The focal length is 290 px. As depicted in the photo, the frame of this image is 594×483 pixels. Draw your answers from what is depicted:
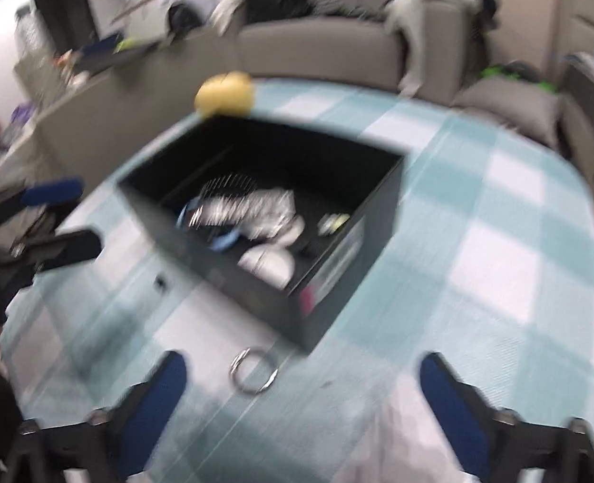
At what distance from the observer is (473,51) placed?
3.933ft

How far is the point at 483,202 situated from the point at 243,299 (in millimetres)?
227

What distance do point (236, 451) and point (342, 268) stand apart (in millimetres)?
117

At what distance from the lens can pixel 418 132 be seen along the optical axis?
319 millimetres

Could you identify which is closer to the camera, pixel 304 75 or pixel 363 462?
pixel 363 462

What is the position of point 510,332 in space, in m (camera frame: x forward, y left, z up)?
(0.151, -0.143, -0.057)

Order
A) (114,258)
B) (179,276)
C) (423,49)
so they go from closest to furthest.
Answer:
(179,276), (114,258), (423,49)

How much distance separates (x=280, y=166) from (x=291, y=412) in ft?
0.623

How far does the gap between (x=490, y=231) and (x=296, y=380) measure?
0.195 meters

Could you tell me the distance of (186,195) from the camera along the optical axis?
0.817 ft

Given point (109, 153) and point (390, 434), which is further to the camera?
point (109, 153)

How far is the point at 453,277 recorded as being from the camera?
0.609 feet

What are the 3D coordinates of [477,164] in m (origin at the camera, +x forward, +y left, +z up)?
(0.271, -0.196, 0.089)

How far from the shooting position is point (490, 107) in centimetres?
96.9

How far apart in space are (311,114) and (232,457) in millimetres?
384

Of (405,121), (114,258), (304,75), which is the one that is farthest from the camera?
(304,75)

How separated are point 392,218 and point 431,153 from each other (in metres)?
0.153

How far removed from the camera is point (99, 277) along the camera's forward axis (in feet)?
0.744

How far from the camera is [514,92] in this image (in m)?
0.902

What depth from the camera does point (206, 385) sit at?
157 millimetres

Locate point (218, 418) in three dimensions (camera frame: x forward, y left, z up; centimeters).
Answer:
(14.3, 4.7, -10.1)

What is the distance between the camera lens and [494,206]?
0.749 feet

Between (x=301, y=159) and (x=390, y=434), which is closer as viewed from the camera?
(x=390, y=434)
